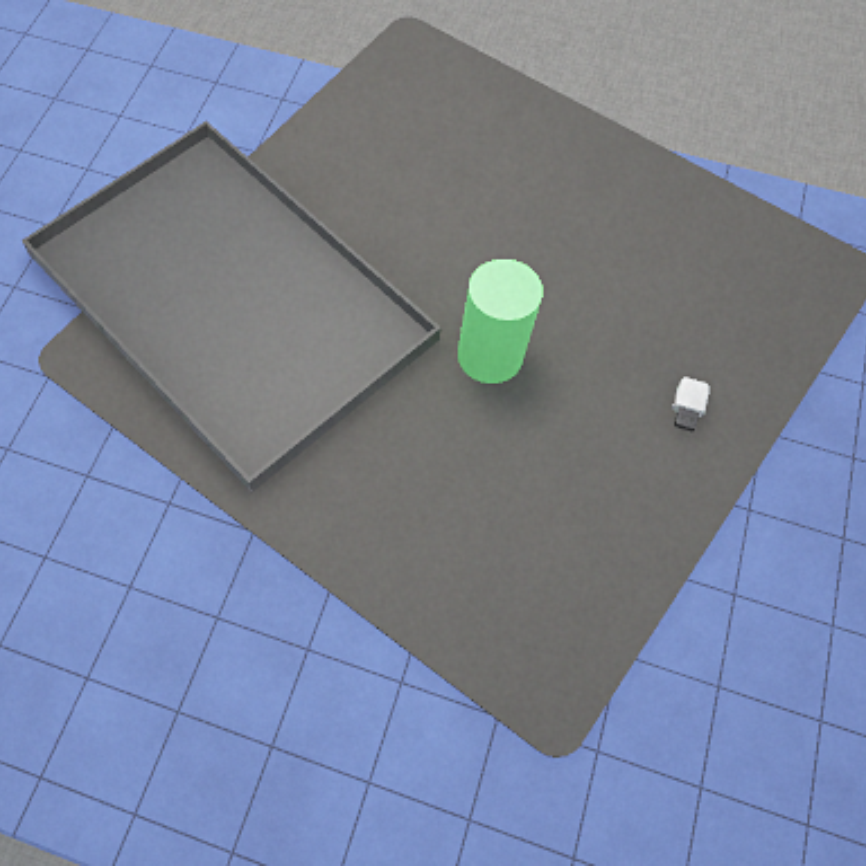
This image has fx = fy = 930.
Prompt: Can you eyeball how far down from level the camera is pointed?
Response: 63°

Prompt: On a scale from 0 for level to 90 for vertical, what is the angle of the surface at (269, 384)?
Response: 0°

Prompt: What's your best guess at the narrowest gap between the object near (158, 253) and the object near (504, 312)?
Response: 1.3 cm

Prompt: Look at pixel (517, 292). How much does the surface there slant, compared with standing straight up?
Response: 90°

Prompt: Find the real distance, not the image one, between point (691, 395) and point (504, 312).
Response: 13.8 cm

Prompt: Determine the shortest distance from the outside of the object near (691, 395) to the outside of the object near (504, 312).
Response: 9.6 cm

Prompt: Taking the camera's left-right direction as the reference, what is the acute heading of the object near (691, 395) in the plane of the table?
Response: 72°

